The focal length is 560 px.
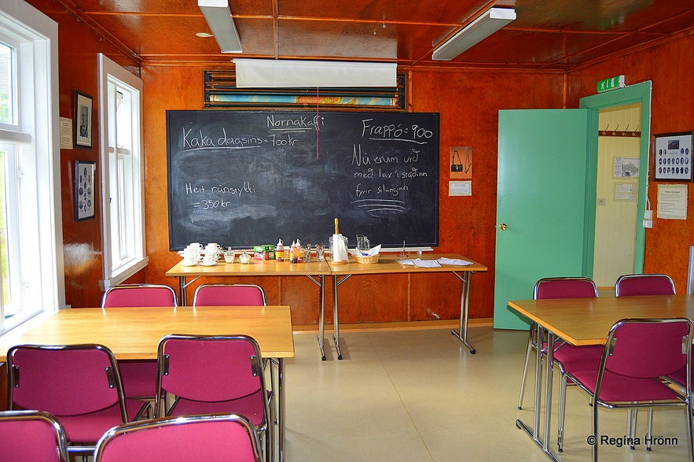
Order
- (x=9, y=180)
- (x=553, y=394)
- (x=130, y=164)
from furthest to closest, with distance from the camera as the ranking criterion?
(x=130, y=164), (x=553, y=394), (x=9, y=180)

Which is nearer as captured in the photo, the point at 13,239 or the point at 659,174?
the point at 13,239

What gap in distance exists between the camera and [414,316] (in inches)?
230

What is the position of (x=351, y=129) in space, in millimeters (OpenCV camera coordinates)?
(47, -1006, 5559)

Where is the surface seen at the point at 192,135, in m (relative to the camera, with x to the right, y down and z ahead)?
(-1.48, -0.91, 5.37)

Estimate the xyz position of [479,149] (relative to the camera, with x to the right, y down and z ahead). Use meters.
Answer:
(1.36, -0.84, 5.79)

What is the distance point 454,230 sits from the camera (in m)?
5.81

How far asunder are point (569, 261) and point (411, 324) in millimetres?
1683

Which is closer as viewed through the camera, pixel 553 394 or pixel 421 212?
pixel 553 394

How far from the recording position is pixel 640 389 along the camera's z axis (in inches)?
112

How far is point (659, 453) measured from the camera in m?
3.16

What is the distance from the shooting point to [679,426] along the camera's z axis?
3518 millimetres

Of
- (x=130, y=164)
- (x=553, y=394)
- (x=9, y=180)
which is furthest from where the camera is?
(x=130, y=164)

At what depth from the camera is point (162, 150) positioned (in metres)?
5.38

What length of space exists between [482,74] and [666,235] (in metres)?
2.37

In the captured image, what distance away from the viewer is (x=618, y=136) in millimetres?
7375

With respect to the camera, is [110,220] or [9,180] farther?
[110,220]

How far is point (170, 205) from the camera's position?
5.40 meters

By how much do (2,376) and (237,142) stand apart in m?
3.13

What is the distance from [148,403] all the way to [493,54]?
163 inches

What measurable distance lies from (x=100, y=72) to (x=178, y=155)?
4.24 feet

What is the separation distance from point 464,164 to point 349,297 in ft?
5.93

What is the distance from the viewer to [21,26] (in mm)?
3014
